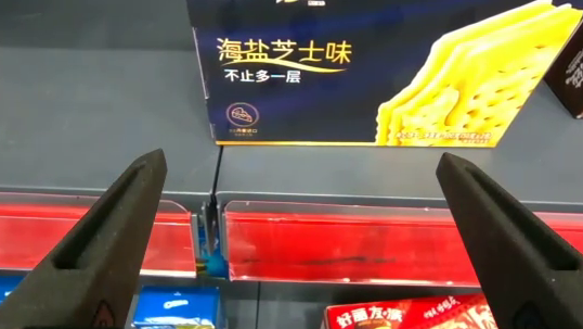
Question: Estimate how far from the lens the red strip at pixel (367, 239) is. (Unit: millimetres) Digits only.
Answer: 182

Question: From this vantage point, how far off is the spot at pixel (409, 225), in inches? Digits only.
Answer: 7.0

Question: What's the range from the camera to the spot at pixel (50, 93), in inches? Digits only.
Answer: 9.0

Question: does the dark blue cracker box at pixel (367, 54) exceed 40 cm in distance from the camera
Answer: no

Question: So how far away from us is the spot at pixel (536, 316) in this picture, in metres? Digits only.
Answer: 0.077

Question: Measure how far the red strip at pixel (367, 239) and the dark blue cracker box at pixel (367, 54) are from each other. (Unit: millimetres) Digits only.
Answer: 90

